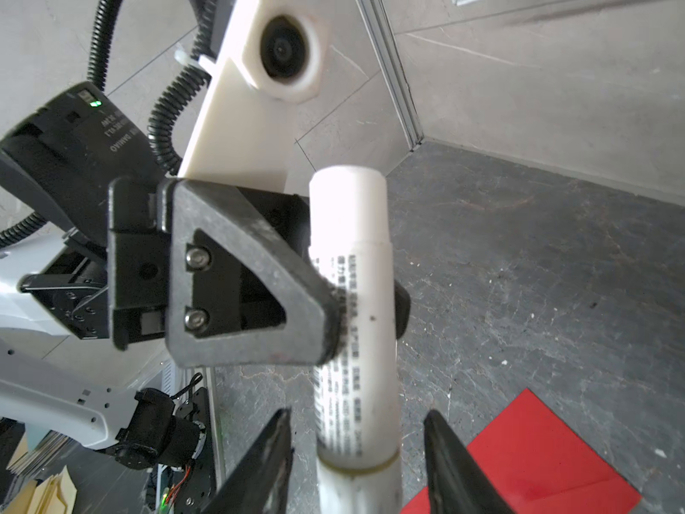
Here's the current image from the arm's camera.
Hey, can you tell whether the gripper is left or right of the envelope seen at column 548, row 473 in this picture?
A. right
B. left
B.
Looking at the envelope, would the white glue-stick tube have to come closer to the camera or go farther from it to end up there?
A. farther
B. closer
A.
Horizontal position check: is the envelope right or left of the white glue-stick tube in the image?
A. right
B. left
A.
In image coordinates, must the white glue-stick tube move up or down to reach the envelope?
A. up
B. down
B.
